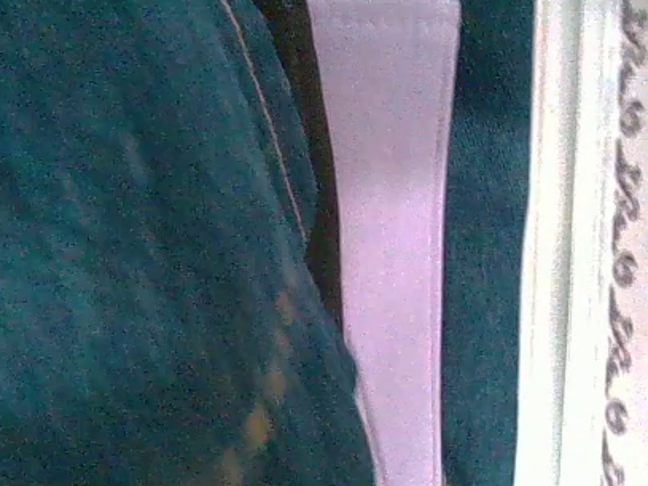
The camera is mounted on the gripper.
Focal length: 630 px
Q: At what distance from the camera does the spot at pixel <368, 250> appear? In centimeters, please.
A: 15.2cm.
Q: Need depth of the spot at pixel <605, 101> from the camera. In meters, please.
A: 0.229m.
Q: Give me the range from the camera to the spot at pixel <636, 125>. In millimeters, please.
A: 230mm.
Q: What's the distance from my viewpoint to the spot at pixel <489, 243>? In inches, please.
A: 7.2in.
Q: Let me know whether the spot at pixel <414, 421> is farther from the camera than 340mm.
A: No.
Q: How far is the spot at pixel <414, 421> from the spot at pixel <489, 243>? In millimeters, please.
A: 59mm.
